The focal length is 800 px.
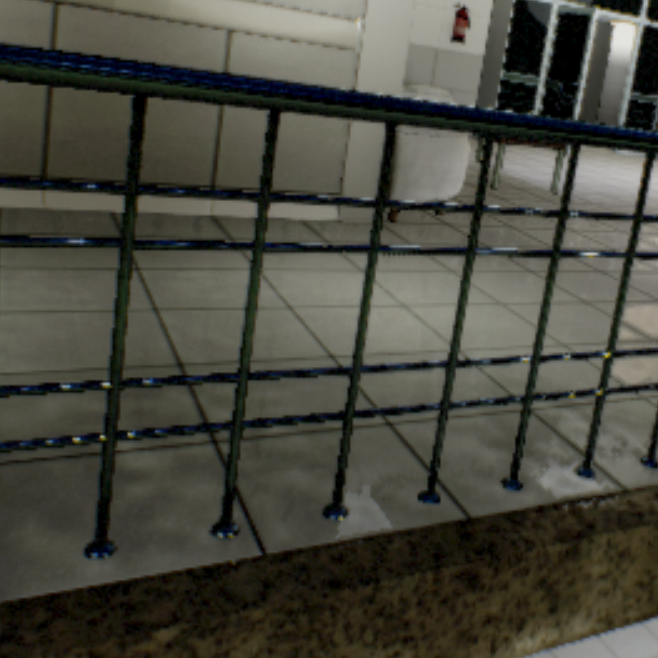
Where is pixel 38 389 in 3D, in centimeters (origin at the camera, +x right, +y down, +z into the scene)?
(-51, 9, 166)

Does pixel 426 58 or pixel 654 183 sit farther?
pixel 426 58

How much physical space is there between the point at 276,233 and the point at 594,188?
4.40 meters

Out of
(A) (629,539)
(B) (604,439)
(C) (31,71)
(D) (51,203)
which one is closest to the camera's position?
(C) (31,71)

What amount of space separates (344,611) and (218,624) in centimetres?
26

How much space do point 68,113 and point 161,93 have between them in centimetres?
294

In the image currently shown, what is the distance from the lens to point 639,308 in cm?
382

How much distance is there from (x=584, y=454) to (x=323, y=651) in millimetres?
987

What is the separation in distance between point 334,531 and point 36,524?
613mm

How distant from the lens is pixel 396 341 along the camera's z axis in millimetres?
3082

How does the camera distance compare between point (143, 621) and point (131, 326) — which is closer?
point (143, 621)

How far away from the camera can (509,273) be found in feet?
13.7

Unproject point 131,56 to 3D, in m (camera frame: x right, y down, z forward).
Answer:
(-0.96, -1.41, 4.18)

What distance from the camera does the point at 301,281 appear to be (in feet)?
12.0

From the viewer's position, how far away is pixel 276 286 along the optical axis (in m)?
3.55

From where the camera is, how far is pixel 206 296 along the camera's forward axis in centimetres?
334

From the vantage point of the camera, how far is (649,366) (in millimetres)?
3089

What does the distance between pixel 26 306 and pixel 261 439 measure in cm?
119

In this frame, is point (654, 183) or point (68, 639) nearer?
point (68, 639)

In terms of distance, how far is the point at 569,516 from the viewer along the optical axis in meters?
2.05

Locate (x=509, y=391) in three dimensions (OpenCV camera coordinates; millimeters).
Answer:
(633, 203, 2741)

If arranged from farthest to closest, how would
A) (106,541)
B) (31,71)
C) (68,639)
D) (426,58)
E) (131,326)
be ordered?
(426,58), (131,326), (106,541), (68,639), (31,71)

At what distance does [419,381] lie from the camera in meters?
2.75
